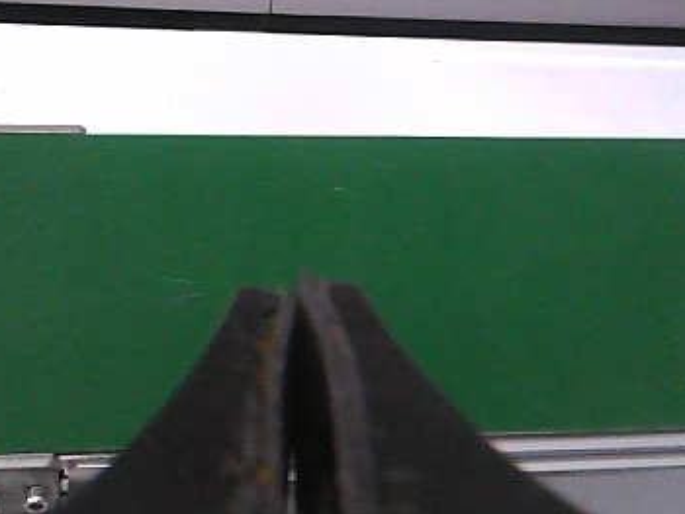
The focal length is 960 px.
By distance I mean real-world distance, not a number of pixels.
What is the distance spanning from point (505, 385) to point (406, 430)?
263 mm

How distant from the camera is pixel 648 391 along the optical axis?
1.147 ft

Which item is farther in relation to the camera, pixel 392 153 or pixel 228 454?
pixel 392 153

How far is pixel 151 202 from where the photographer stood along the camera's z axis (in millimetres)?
376

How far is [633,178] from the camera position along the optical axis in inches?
16.78

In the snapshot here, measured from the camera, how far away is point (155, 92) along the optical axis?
52.9 cm

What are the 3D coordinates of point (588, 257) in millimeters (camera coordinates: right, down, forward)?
(97, -1, 390)

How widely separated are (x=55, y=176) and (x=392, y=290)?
14.1 centimetres

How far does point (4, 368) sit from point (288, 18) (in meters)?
0.341

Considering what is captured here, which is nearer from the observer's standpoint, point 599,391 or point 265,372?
point 265,372

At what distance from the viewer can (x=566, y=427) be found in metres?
0.335

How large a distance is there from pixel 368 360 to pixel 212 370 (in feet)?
0.052

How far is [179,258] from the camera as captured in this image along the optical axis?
14.11 inches

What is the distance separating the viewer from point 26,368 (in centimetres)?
31.6

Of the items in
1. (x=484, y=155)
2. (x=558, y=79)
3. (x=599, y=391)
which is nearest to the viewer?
(x=599, y=391)

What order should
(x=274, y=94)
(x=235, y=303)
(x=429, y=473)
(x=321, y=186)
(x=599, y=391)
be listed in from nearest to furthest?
(x=429, y=473) → (x=235, y=303) → (x=599, y=391) → (x=321, y=186) → (x=274, y=94)

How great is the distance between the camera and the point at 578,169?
0.426 metres

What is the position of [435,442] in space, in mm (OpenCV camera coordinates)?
(8, 15, 83)

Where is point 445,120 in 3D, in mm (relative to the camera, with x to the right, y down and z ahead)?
(59, -78, 550)

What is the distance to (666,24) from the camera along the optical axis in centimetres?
63.6

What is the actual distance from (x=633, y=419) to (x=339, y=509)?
0.921 ft
